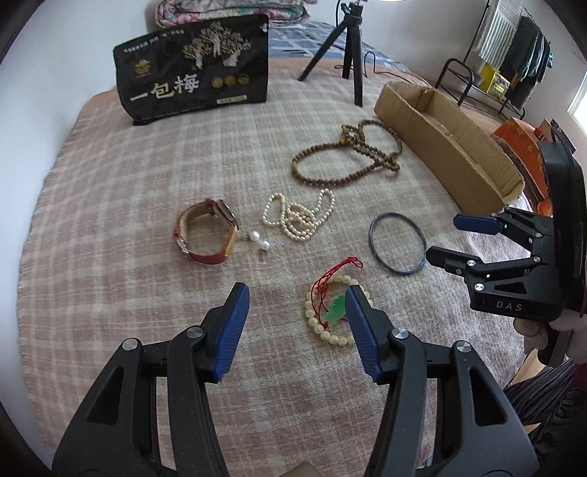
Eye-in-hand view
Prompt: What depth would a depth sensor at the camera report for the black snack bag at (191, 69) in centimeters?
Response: 24 centimeters

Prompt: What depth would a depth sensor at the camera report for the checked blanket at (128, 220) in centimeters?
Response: 20 centimeters

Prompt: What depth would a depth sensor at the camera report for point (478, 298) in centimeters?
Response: 11 centimeters

